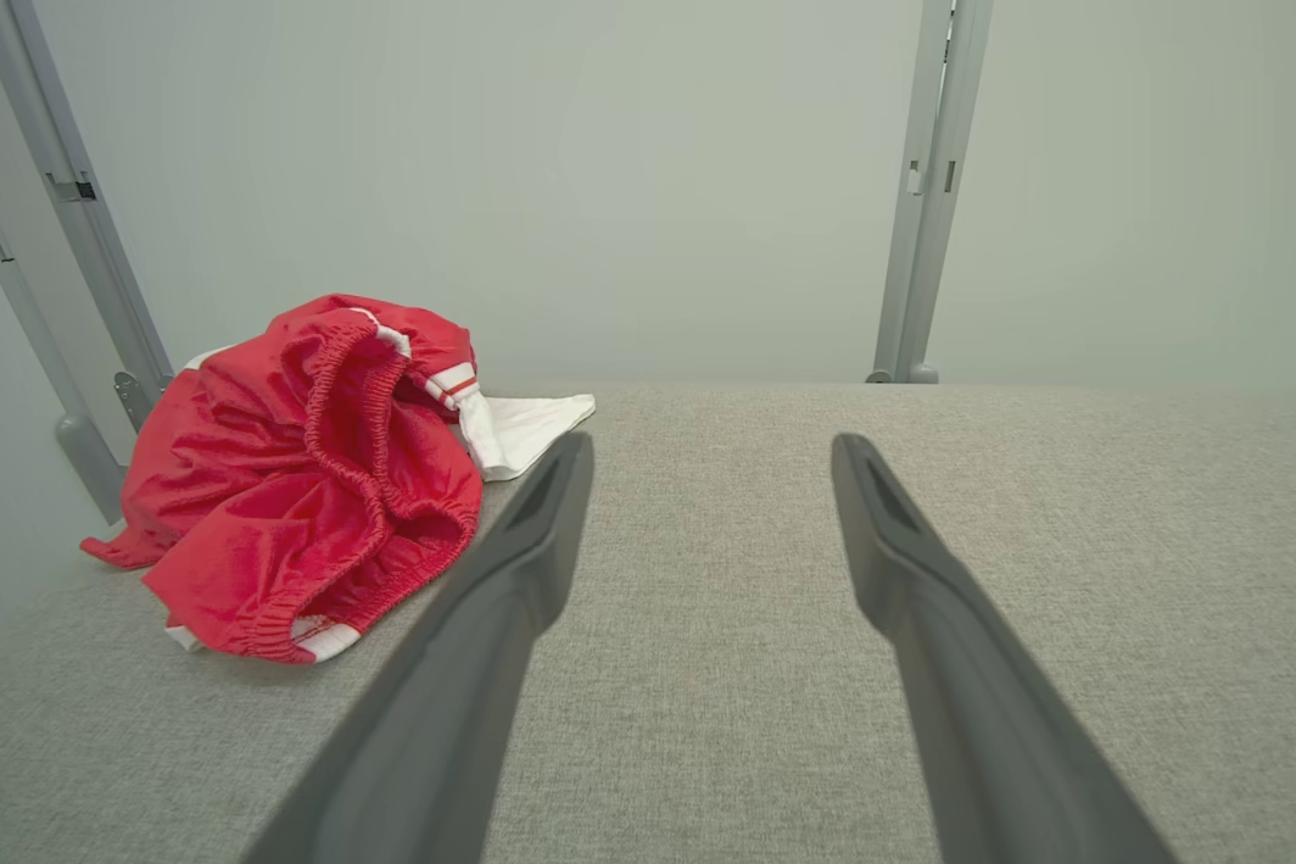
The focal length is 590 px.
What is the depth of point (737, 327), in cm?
77.6
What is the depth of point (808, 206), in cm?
70.4
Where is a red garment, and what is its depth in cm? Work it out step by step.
Position in the image: (301, 491)
Edges: (206, 644), (416, 308)
Span in the image = √((416 − 206)² + (644 − 308)²) = 396 px
Actual span ≈ 18.8 cm
Distance = focal length × actual span ÷ span in the image = 590 × 18.8 ÷ 396 = 28.0 cm
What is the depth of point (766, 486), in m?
0.335
